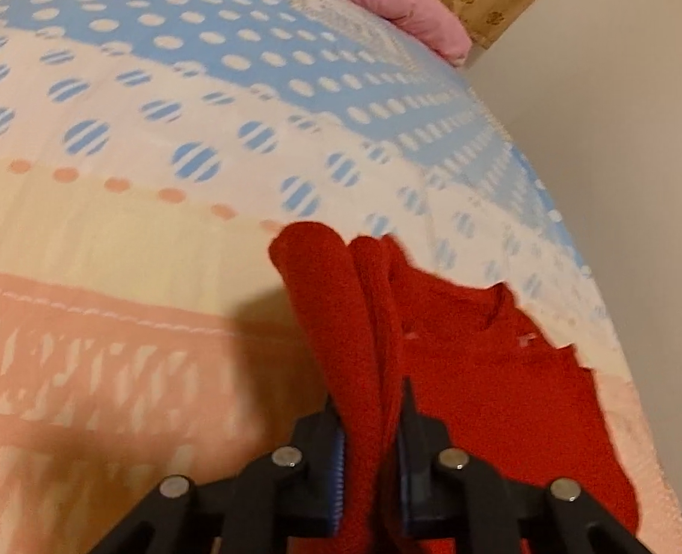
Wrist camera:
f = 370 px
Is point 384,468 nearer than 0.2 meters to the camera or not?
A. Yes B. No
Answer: A
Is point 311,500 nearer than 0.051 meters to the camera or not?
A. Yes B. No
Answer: B
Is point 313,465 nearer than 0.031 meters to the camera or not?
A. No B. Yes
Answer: A
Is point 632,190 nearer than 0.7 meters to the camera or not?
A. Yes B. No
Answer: B
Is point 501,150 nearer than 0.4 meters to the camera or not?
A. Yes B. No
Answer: B
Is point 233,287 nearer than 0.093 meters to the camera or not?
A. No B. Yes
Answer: A
